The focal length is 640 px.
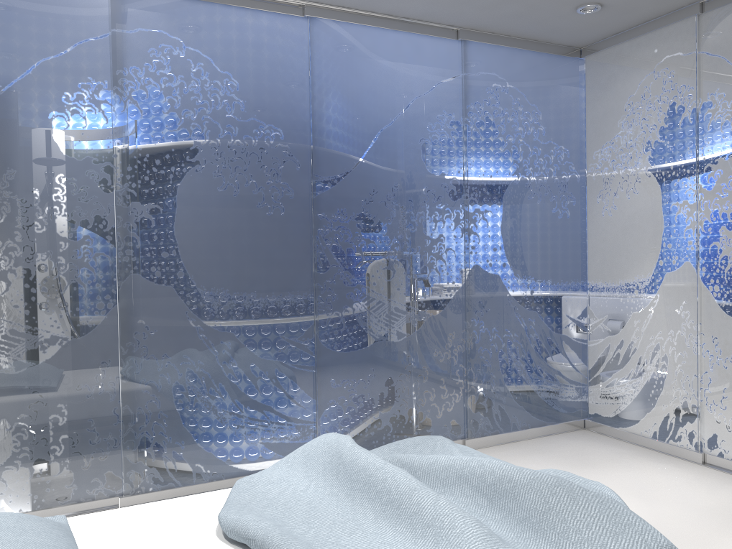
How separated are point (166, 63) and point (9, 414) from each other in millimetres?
1921

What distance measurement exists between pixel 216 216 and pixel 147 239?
0.38 meters

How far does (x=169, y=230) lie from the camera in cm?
336

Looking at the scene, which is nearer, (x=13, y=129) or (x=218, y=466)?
(x=13, y=129)

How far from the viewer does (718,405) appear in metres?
3.73

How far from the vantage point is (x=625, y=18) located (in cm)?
399

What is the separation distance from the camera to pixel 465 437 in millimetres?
4206

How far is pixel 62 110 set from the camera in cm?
315

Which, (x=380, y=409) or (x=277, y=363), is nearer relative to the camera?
(x=277, y=363)

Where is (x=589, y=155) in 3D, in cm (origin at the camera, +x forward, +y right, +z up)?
(453, 159, 85)

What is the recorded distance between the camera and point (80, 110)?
3.19 metres

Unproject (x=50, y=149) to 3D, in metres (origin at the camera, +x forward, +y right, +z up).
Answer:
(3.13, -1.55, 0.62)

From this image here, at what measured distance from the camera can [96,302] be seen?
10.6ft

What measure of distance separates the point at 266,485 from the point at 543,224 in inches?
113

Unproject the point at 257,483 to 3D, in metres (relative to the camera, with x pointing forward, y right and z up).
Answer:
(2.35, -0.40, -0.77)

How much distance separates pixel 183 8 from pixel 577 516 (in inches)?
120

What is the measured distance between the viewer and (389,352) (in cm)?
394

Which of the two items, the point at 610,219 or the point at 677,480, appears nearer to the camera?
the point at 677,480

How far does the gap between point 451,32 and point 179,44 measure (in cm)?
173

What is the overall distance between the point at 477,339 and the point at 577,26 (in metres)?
2.13

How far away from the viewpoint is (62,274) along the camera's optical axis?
3.16 m

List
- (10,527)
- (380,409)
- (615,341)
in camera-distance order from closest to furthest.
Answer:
1. (10,527)
2. (380,409)
3. (615,341)

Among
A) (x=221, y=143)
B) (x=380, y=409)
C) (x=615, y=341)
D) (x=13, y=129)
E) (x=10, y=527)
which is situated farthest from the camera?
(x=615, y=341)
